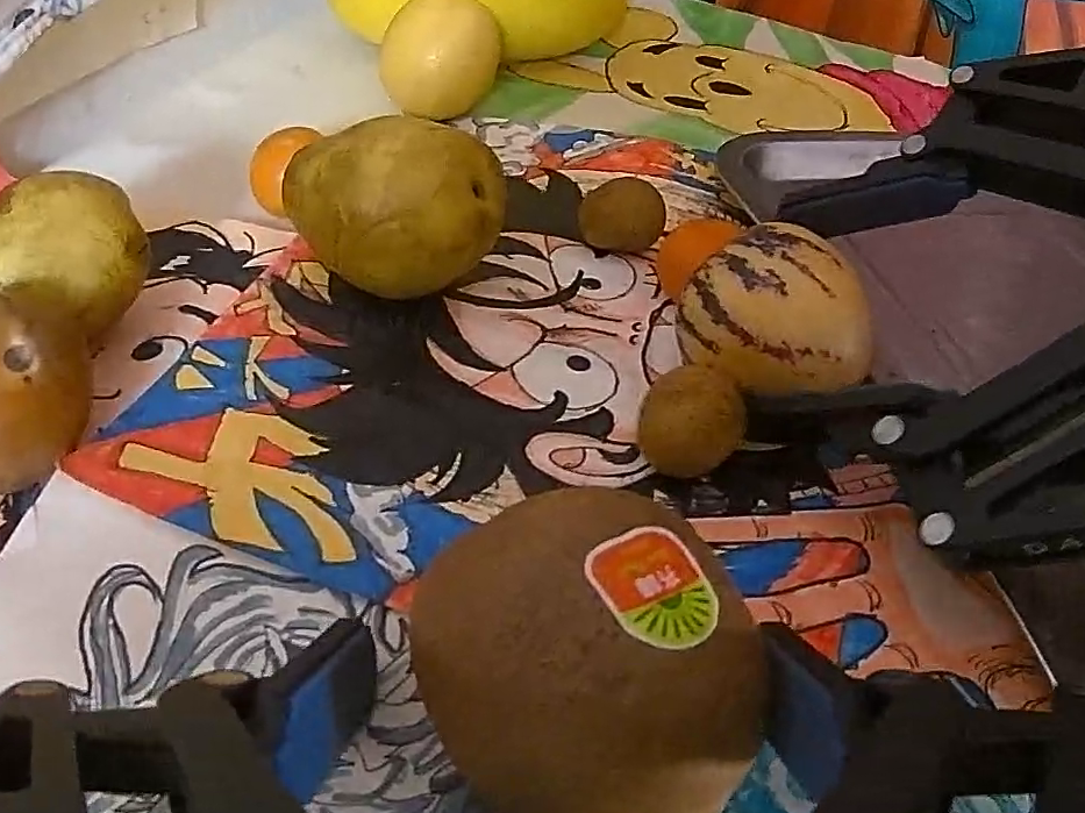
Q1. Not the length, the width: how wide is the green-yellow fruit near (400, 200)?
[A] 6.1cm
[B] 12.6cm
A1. A

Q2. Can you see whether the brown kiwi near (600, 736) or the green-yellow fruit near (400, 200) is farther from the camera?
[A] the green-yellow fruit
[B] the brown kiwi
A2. A

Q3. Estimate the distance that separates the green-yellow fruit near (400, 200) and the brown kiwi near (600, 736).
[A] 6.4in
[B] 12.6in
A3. A

